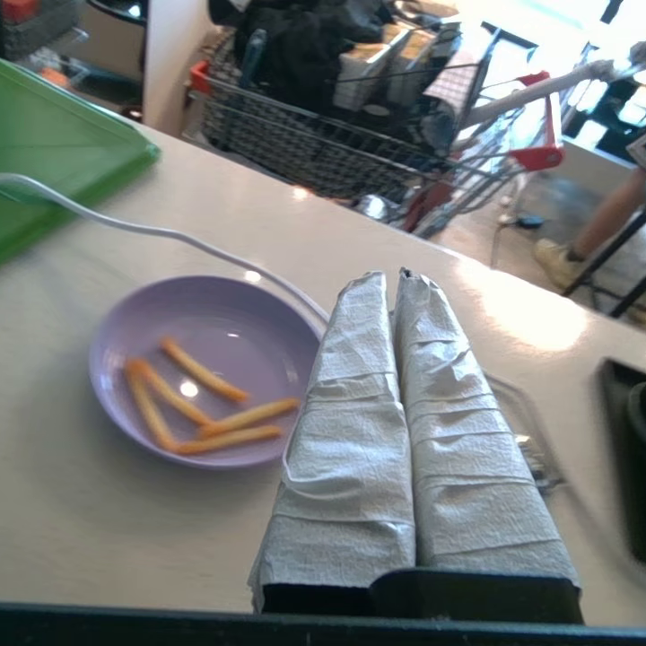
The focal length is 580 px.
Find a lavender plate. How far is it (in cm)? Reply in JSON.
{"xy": [243, 333], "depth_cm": 52.8}
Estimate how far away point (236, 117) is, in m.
1.111
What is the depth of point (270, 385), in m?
0.508
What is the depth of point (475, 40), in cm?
105.6
